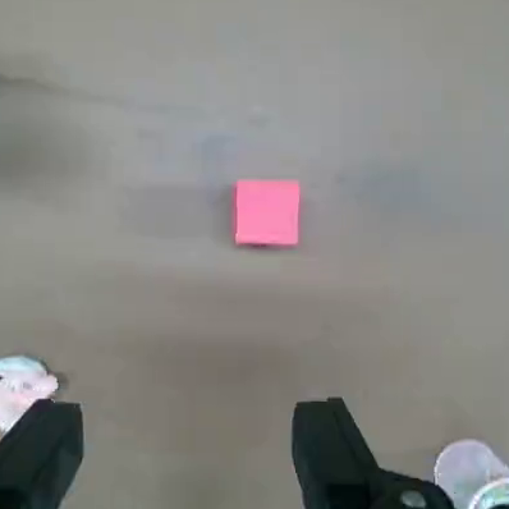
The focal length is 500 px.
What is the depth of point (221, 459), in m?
0.635
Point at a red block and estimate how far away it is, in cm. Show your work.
Pixel: (269, 212)
Endpoints: (266, 179), (266, 246)
Size in pixels = 246 − 179 = 67 px
Physical size ≈ 6.4 cm
Distance = focal length × physical size ÷ size in pixels = 500 × 6.4 ÷ 67 = 47.8 cm
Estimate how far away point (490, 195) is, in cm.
59.9
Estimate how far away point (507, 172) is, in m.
0.596
